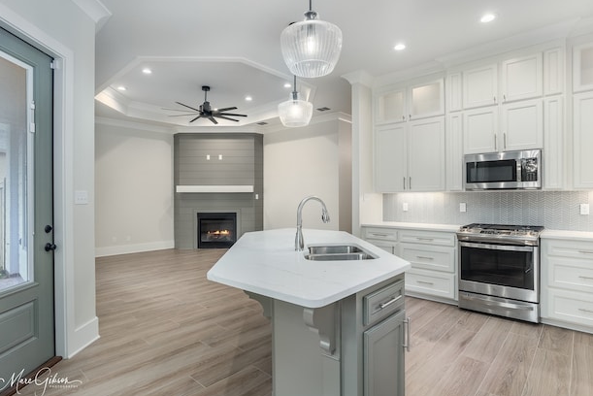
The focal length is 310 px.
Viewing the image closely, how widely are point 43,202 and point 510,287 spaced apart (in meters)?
4.13

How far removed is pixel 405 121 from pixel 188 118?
16.2 ft

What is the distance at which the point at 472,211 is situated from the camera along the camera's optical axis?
383 centimetres

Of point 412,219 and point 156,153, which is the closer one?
point 412,219

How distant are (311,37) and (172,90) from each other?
4.15 metres

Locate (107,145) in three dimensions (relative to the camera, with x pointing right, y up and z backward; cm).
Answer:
(-389, 109, -629)

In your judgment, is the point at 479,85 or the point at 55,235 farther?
the point at 479,85

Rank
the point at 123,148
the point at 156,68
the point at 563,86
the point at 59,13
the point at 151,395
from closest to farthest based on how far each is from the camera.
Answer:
1. the point at 151,395
2. the point at 59,13
3. the point at 563,86
4. the point at 156,68
5. the point at 123,148

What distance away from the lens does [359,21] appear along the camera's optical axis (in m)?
2.95

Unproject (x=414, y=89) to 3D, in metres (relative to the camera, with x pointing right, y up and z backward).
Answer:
(1.54, 1.41, -4.00)

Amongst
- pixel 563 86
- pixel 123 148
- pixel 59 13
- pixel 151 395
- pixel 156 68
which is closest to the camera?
pixel 151 395

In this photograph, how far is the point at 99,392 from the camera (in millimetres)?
1937

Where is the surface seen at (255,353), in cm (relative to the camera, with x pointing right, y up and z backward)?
(-32, -123, -242)

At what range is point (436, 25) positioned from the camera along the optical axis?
9.87ft

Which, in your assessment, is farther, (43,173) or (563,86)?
(563,86)

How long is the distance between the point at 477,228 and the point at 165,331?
11.0ft

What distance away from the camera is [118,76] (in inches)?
162

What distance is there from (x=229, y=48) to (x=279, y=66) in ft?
2.41

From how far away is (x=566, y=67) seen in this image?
3.02 m

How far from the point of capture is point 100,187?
621 centimetres

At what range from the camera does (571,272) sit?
2.80 meters

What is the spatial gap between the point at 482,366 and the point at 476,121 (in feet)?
8.29

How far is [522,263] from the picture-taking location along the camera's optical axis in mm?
2993
